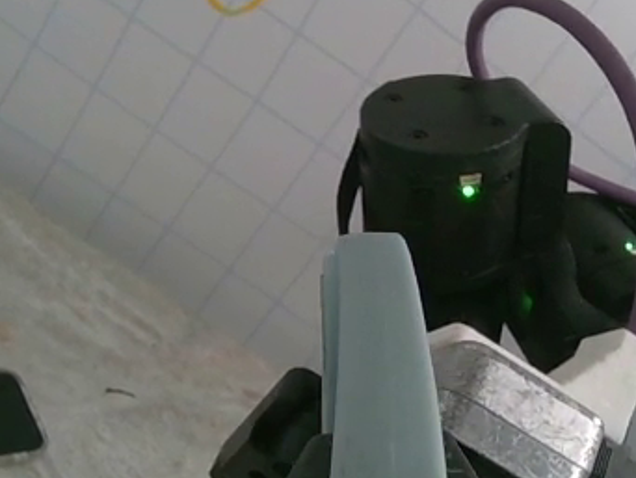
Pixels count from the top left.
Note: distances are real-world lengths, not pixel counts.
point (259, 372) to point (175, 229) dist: 0.184 m
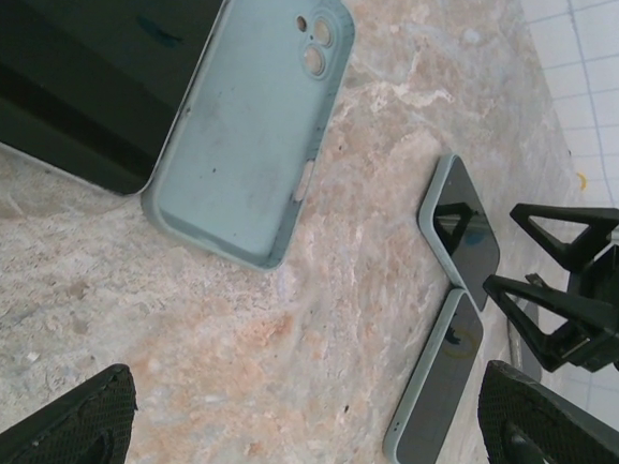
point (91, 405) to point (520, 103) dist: 0.518 m
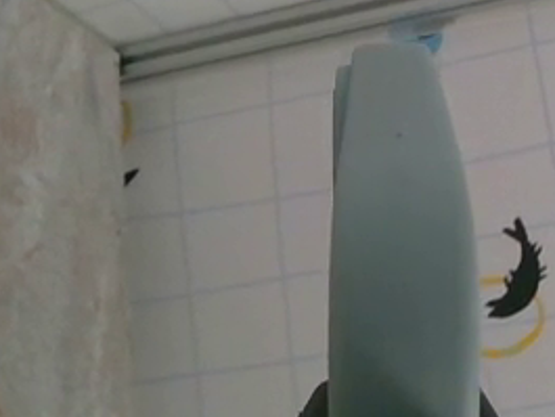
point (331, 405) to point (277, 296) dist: 0.674 m
